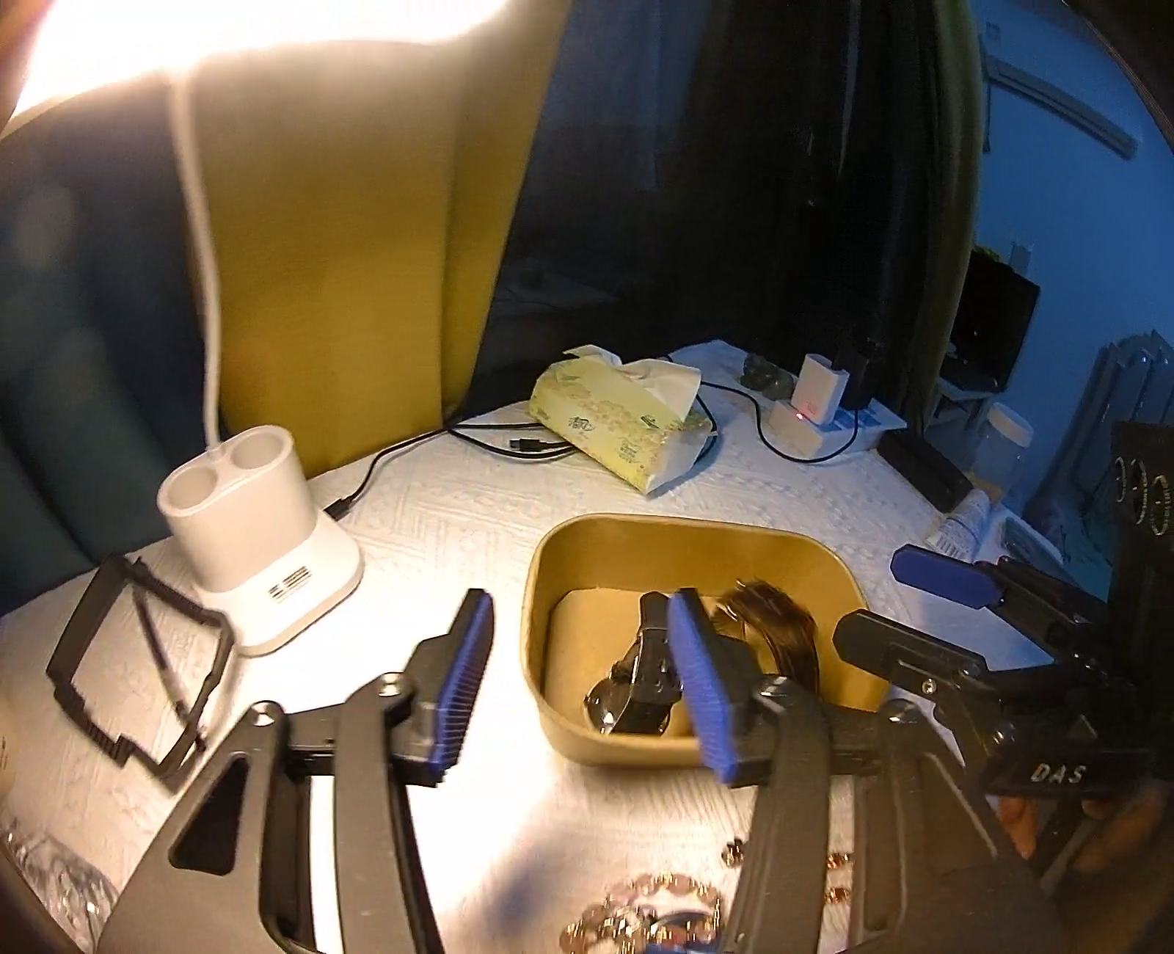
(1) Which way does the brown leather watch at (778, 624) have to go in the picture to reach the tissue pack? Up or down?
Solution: Up
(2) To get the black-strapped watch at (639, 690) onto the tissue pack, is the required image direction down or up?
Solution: Up
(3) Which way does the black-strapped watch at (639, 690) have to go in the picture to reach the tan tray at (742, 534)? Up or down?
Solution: Up
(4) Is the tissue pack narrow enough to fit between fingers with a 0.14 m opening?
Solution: Yep
